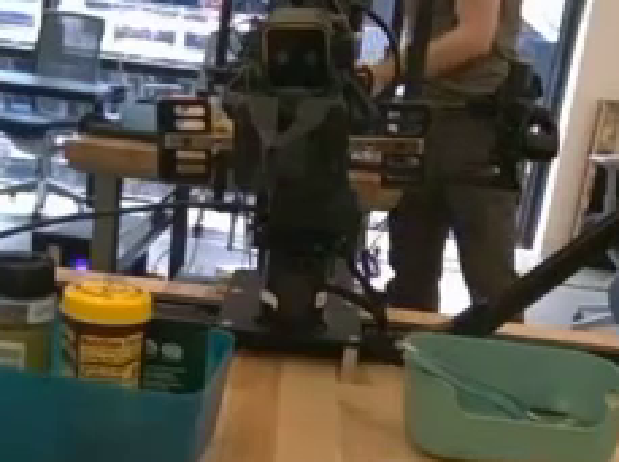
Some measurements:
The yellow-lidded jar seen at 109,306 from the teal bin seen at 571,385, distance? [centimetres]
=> 36.4 cm.
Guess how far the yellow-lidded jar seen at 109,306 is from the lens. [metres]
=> 0.471 m.
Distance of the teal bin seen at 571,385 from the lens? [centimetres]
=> 66.0 cm.
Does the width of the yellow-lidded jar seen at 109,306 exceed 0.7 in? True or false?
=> True.
